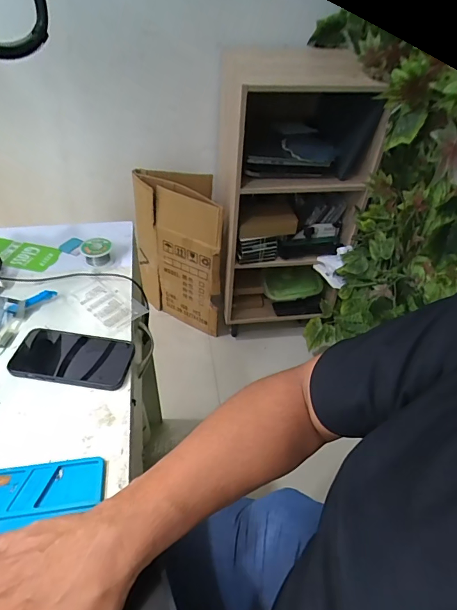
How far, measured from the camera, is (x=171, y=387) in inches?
56.10

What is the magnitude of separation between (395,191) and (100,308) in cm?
80.8

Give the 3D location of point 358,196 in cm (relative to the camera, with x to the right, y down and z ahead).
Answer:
(38.9, -32.4, 117.2)

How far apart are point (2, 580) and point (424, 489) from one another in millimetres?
320

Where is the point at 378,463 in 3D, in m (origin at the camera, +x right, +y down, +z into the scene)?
(0.105, 0.111, 0.275)

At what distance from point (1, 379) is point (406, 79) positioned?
29.80 inches

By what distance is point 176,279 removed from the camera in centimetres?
143.9

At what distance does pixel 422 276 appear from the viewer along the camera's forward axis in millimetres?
912

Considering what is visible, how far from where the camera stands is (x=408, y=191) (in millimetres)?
973

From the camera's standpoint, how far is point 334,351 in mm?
396

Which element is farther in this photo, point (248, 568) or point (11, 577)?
point (248, 568)

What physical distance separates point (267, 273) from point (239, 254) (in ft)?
0.651

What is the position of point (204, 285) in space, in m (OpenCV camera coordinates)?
(-0.085, -0.069, 1.391)

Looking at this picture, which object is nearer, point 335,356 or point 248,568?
point 335,356

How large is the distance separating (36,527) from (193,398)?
44.04 inches

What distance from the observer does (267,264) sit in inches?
49.90

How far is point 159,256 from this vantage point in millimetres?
1425

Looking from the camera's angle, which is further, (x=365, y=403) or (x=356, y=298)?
(x=356, y=298)

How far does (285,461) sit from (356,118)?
0.881 metres

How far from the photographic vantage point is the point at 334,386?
14.02 inches

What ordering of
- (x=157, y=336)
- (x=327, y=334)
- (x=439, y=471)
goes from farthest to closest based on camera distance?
(x=157, y=336)
(x=327, y=334)
(x=439, y=471)

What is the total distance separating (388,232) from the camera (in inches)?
42.00

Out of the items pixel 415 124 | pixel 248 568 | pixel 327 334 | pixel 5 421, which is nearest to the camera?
pixel 5 421
